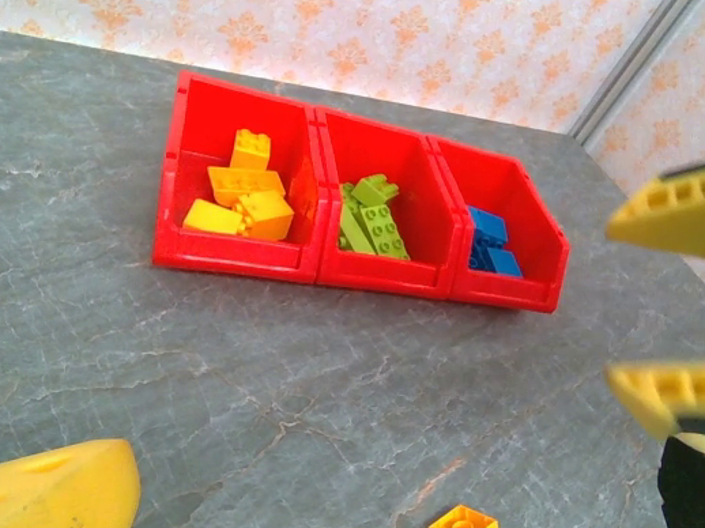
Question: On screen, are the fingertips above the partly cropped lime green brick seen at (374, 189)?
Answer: No.

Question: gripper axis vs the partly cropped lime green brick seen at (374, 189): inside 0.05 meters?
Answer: no

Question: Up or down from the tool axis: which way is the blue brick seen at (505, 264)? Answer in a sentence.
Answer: Move the gripper down.

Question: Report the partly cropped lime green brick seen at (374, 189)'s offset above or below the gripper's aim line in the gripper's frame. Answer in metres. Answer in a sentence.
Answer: You'd move 0.084 meters down.

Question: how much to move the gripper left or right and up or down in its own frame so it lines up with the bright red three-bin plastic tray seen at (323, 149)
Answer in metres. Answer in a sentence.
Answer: It's 0.062 meters left and 0.037 meters down.

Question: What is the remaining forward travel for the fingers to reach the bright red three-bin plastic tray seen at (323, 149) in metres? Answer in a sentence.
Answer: It's 0.385 meters.

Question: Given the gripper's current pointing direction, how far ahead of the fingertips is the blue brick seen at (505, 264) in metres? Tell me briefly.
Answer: Approximately 0.407 meters.

